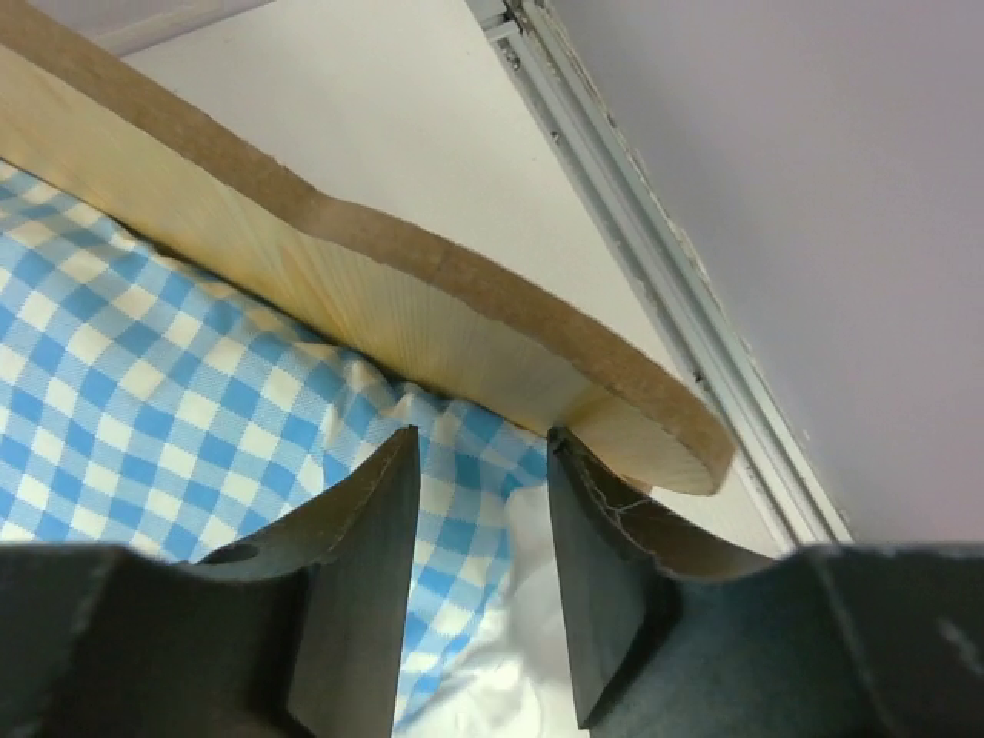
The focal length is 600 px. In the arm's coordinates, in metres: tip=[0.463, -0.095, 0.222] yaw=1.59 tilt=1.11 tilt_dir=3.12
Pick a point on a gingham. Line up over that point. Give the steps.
Gingham: pixel (176, 414)
Where the gripper would land: (477, 448)
Gap right in the picture: about -0.093 m
Gap up in the picture: about 0.011 m
Picture right, in the arm's axes = (cos(yaw), sin(yaw)) = (cos(1.59), sin(1.59)) = (-0.019, 1.000)
Picture up, in the arm's axes = (-sin(yaw), cos(yaw)) = (-1.000, -0.019)
Move = gap right * picture right + gap up * picture up = -0.093 * (-0.019, 1.000) + 0.011 * (-1.000, -0.019) = (-0.009, -0.093) m
Target = tip + move = (0.463, -0.095) + (-0.009, -0.093) = (0.454, -0.188) m
Distance to move = sqrt((-0.009)^2 + (-0.093)^2) = 0.093 m
Lined up already (within 0.02 m)? 0.093 >= 0.02, so no
